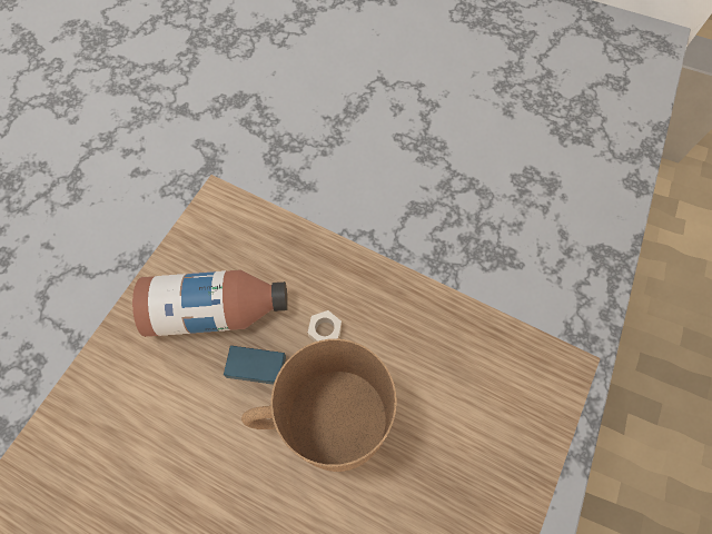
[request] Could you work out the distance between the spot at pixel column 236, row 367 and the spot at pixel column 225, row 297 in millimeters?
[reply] approx. 74 millimeters
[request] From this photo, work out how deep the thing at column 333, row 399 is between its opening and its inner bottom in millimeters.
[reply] approx. 118 millimeters
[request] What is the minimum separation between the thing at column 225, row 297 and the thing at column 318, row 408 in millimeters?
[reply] approx. 69 millimeters
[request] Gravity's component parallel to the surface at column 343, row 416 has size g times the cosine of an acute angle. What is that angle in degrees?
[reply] approx. 90°
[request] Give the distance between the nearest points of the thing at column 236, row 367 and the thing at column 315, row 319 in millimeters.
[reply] approx. 31 millimeters
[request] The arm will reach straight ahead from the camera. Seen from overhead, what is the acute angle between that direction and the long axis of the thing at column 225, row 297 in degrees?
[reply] approx. 85°
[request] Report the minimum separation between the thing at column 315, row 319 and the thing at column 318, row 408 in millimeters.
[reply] approx. 27 millimeters
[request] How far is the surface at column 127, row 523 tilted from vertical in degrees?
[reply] approx. 90°
